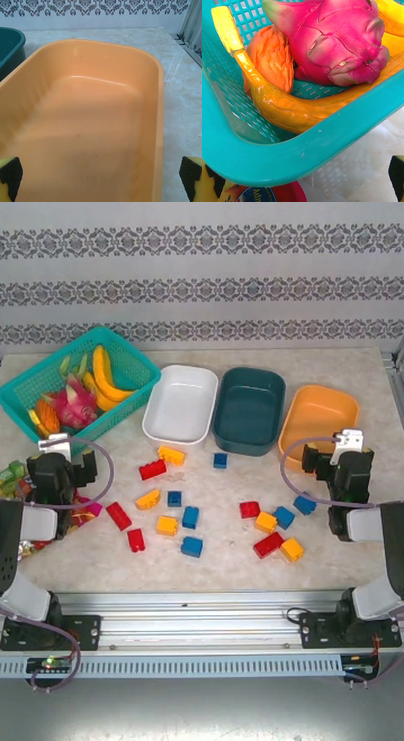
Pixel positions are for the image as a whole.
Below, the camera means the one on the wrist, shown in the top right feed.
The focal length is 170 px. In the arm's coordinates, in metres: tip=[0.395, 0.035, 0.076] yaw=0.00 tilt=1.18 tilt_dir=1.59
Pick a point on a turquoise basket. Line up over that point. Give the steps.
Turquoise basket: at (343, 139)
Spot straight below the gripper: (308, 162)
Gap right in the image: about 0.014 m
Gap up in the image: about -0.007 m, after correcting for the viewing angle (in raw pixels, the point is above the landing spot)
Image right, in the arm's axes = (cos(yaw), sin(yaw)) = (cos(0.00), sin(0.00)) = (1.000, 0.000)
Image up, in the arm's axes = (-sin(yaw), cos(yaw)) = (0.000, 1.000)
Move = gap right * image right + gap up * image up = 0.014 * (1.000, 0.000) + (-0.007) * (0.000, 1.000) = (0.014, -0.007) m
New position = tip + move = (0.395, 0.035) + (0.014, -0.007) = (0.409, 0.028) m
Distance to move = sqrt(0.014^2 + (-0.007)^2) = 0.016 m
Lined up before the move (within 0.02 m)? 0.016 < 0.02, so yes
